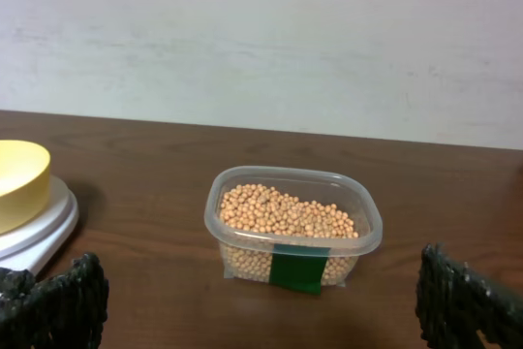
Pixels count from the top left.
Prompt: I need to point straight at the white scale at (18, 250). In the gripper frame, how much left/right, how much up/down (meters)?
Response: Go 0.211 m to the left and 0.106 m down.

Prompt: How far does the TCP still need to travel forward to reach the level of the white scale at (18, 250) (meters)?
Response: 0.149 m from the fingertips.

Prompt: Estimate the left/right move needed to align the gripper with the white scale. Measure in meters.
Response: That's 0.211 m to the left.

